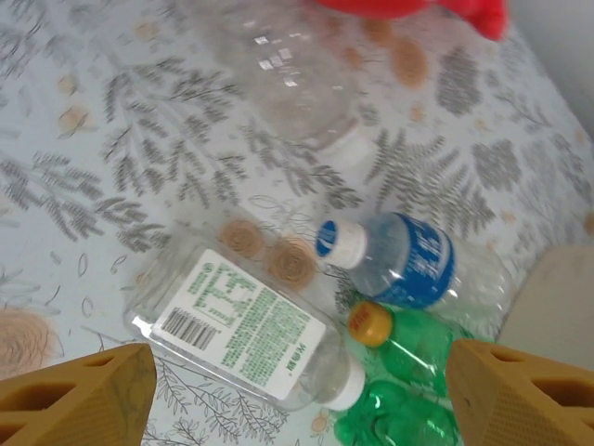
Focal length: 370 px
[request] Treated as a south-up map, would the blue-label bottle near (x=408, y=269) lie to the north of the green bottle near (x=399, y=391)?
[reply] No
[request] Is the gripper's left side, from the camera's view, the side facing the blue-label bottle near (x=408, y=269)?
[reply] No
[request] If I'm facing the camera, should I look to my right or left of the white-label bottle near (x=237, y=329) to find the green bottle near (x=399, y=391)?
[reply] Left
[request] Would 'it's to the left of the blue-label bottle near (x=408, y=269)' be a correct hint for locating the white-label bottle near (x=237, y=329) in this photo?
[reply] Yes
